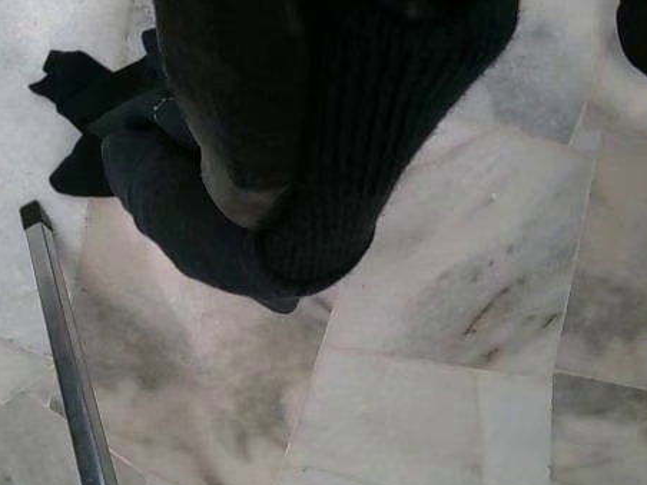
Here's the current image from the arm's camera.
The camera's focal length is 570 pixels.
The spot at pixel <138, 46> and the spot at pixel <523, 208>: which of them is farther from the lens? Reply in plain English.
From the camera's viewpoint, the farther of the spot at pixel <138, 46> and the spot at pixel <523, 208> is the spot at pixel <523, 208>.
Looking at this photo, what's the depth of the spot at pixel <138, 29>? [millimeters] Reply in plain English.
From the look of it, the spot at pixel <138, 29> is 555 mm from the camera.
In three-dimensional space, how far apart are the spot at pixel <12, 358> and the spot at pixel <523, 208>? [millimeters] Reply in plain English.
Between the spot at pixel <12, 358> and the spot at pixel <523, 208>, the distance is 621 mm.
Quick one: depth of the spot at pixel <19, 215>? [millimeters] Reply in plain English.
The spot at pixel <19, 215> is at a depth of 562 mm.
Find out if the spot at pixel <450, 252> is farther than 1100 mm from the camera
No.
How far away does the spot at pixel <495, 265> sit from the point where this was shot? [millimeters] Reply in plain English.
The camera's distance to the spot at pixel <495, 265> comes out to 724 mm.
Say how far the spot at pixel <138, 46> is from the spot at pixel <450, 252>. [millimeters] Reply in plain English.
The vector from the spot at pixel <138, 46> to the spot at pixel <450, 252> has a length of 421 mm.
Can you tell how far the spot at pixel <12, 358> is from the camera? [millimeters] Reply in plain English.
From the viewpoint of this photo, the spot at pixel <12, 358> is 591 mm away.
